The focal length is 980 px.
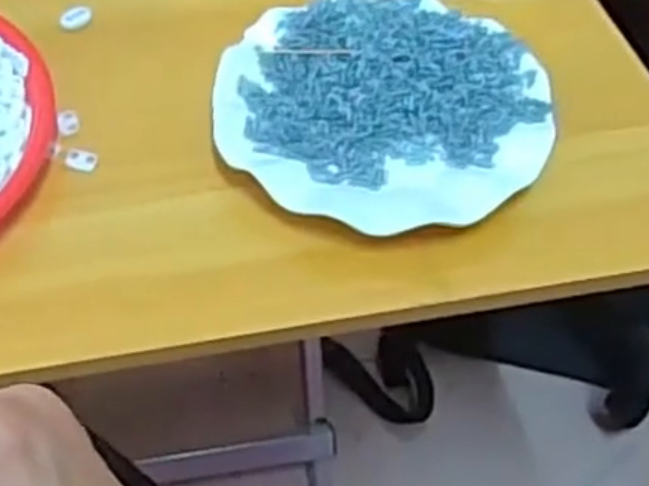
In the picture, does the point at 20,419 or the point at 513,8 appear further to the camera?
the point at 513,8

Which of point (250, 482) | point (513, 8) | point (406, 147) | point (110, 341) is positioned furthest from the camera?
point (250, 482)

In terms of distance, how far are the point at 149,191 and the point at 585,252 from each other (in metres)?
0.233

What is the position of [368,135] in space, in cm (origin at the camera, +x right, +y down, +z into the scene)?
(2.4, -6.1, 55.8)

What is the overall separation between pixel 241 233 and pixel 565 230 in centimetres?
17.0

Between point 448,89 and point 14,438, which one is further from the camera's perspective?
point 448,89

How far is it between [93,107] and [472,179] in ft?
0.730

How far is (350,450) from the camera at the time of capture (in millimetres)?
992

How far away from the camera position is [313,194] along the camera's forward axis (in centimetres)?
52.6

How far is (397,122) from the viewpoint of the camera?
0.563 metres

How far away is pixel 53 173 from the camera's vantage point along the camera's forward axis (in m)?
0.541

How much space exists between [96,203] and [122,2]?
16.3 cm

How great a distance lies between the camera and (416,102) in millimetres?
568

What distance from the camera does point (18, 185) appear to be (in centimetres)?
50.3

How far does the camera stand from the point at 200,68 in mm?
593

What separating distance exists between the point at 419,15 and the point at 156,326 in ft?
0.812

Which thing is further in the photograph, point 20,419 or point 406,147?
point 406,147

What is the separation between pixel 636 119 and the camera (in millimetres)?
579

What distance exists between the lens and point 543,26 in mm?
635

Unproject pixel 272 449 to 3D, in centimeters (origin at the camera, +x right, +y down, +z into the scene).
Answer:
(-4.9, 19.0, 91.6)

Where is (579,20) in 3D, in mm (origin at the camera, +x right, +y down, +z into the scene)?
(155, -139, 634)

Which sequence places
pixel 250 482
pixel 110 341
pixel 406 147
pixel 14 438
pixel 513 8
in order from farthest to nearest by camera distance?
pixel 250 482, pixel 513 8, pixel 406 147, pixel 110 341, pixel 14 438

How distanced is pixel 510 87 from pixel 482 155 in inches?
1.89
